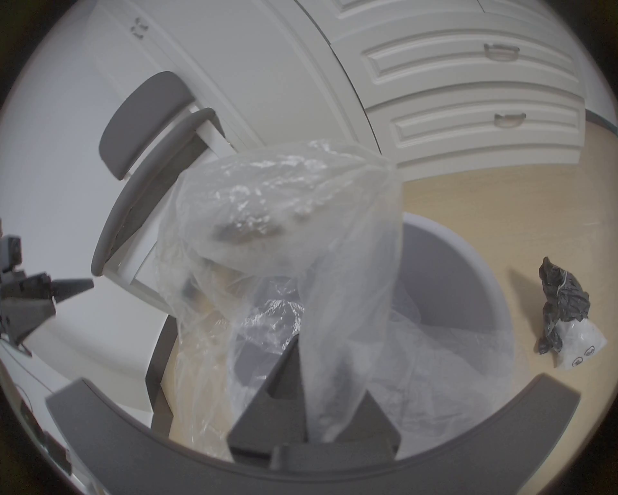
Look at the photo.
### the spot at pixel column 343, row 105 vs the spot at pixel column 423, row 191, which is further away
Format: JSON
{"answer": "spot at pixel column 423, row 191"}

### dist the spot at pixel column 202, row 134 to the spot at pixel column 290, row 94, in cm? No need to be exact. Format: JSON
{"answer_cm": 31}

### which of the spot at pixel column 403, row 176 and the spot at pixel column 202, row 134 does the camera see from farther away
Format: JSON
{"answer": "spot at pixel column 403, row 176"}

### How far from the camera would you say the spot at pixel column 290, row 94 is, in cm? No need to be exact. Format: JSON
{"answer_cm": 35}

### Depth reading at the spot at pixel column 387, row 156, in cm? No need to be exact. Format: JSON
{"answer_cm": 43}

